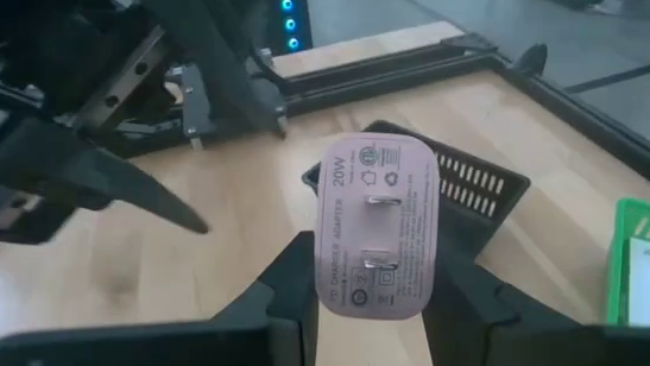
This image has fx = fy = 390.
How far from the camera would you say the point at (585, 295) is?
Maybe 11.1 in.
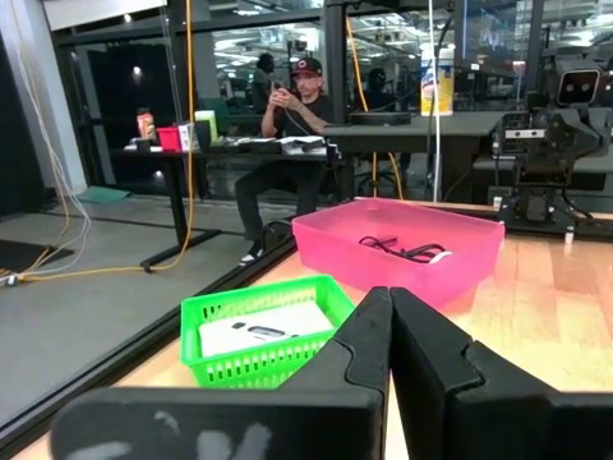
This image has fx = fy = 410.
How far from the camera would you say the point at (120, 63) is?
Maybe 166.7 in.
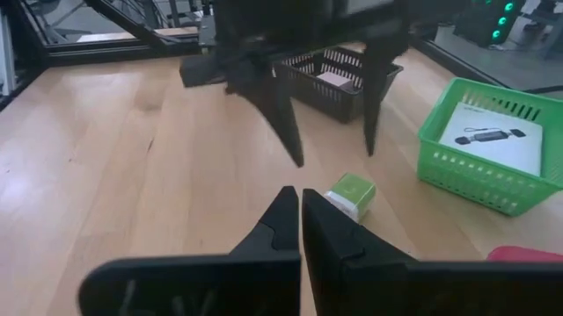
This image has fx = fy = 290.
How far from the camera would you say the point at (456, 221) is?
Maybe 10.2 in.
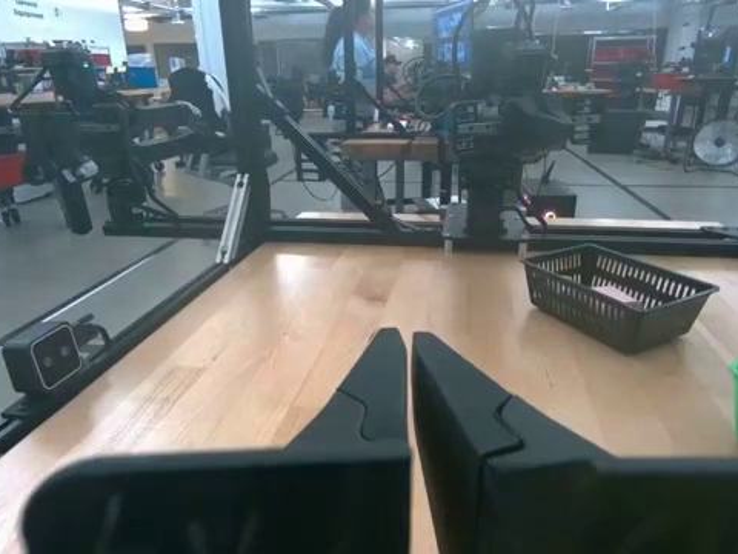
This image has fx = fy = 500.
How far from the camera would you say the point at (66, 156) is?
Maybe 26.2 in.
